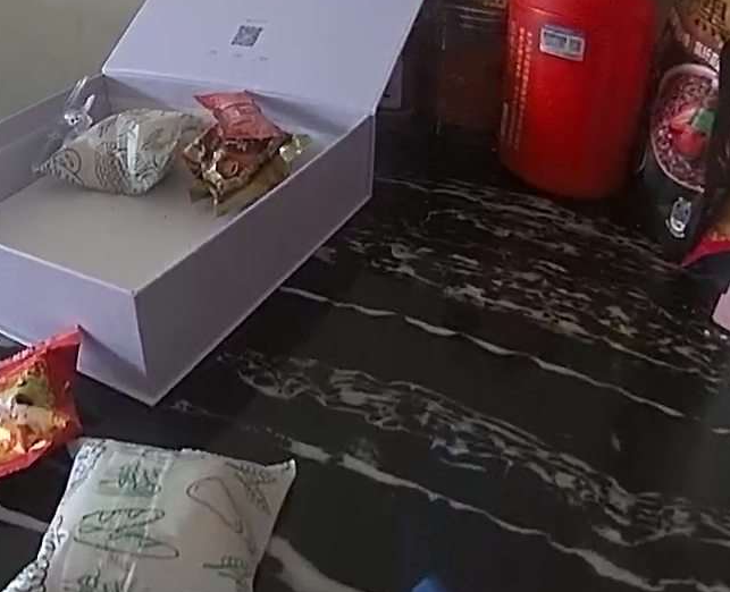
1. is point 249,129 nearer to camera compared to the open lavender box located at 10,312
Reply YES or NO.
NO.
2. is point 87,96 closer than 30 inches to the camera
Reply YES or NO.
YES.
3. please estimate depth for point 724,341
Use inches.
14.4 inches from the camera.
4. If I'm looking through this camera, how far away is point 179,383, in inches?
It's about 12.0 inches away.
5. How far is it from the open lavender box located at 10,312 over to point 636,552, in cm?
I get 30.4 centimetres.
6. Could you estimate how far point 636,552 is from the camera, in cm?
It's about 25.0 centimetres away.
